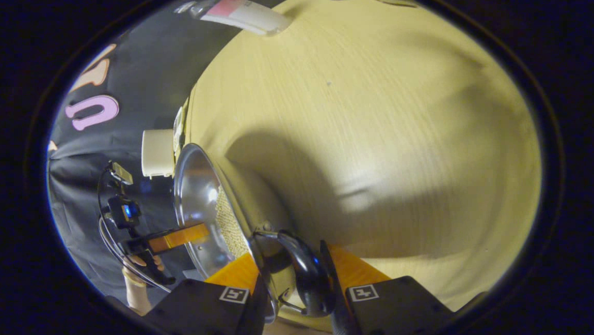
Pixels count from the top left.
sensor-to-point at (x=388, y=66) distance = 9.6 centimetres
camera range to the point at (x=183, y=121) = 46.6 centimetres
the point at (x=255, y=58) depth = 20.6 centimetres
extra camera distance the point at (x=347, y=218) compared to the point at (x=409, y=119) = 3.6 centimetres
